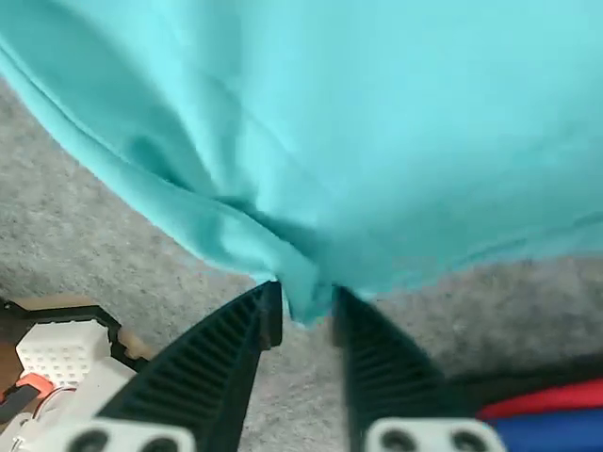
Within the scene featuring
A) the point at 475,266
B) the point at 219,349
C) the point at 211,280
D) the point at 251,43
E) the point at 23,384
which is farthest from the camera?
the point at 23,384

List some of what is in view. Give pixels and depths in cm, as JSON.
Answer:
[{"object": "teal shirt", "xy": [358, 123], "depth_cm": 13.1}]

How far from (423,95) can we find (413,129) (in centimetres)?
1.0

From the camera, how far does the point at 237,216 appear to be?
0.154 meters

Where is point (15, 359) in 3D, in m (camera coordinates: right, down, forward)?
(-0.183, 0.082, 0.262)

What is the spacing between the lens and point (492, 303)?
173 millimetres

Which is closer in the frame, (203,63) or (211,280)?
(203,63)

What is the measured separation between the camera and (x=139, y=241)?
0.194m

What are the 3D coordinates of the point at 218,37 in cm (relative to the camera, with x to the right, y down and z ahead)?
(-2.7, -5.4, 12.2)

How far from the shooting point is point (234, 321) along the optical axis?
0.111 meters

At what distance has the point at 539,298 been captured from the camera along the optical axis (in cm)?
16.6

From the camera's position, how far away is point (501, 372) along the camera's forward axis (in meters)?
0.196

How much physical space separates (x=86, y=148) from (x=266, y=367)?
14.3cm

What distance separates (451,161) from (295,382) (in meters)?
0.158

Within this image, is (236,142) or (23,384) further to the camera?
(23,384)

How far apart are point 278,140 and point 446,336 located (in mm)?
116

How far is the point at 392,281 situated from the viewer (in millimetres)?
161

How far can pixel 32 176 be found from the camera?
0.183 meters
